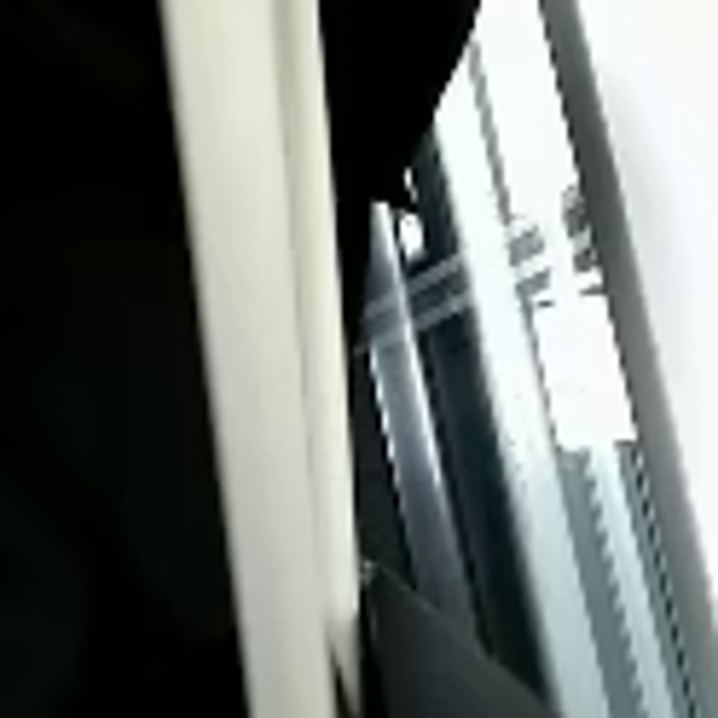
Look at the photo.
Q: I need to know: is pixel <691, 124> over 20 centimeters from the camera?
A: Yes.
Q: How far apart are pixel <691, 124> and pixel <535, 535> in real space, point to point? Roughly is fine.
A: 11 centimeters.
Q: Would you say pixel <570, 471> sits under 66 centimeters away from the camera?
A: Yes.
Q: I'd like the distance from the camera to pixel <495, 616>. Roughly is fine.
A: 32 centimeters.
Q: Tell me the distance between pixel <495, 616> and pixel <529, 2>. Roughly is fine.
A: 15 centimeters.
